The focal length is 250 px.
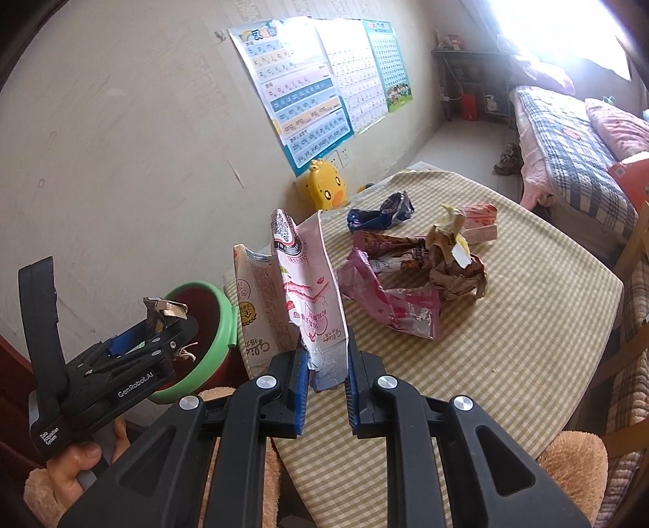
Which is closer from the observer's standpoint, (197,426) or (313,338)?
(197,426)

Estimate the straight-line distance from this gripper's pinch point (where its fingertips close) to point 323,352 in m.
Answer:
0.03

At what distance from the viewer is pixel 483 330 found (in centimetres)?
24.9

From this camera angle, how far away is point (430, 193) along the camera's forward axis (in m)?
0.44

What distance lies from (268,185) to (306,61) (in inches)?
19.76

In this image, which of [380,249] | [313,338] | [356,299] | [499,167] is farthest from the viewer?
[499,167]

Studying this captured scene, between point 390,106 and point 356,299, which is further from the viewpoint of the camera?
point 390,106

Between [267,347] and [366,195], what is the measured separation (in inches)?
17.65

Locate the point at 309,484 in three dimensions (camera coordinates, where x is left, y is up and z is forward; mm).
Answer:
(17, -224, 194)

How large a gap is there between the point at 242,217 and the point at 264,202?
91mm

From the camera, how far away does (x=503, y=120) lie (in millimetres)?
1528

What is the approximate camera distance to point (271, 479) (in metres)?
0.20

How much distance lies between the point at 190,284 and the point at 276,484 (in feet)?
1.26

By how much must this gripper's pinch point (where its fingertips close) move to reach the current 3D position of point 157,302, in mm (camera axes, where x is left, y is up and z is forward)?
(131, 14, 31)

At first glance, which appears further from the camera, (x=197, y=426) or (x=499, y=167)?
(x=499, y=167)

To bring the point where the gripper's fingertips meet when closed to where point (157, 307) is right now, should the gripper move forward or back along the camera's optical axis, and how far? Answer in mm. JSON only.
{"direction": "forward", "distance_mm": 30}

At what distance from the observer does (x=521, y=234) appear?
311mm

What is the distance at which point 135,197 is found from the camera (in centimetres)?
44.3

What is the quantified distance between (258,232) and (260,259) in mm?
669

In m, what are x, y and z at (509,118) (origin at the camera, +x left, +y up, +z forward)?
(-1.678, 1.407, 1.460)

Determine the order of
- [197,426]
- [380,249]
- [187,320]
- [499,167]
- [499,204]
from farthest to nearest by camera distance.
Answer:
[499,167] → [499,204] → [380,249] → [187,320] → [197,426]

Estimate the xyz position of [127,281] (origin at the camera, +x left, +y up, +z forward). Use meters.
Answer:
(0.496, -0.019, 0.482)

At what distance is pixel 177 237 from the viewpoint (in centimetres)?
56.7

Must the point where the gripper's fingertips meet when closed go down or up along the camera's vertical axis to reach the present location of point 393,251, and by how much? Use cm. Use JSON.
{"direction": "up", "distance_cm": 6.5}

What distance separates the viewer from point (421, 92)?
1364mm

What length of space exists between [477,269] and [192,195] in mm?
642

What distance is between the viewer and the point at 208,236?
0.64 metres
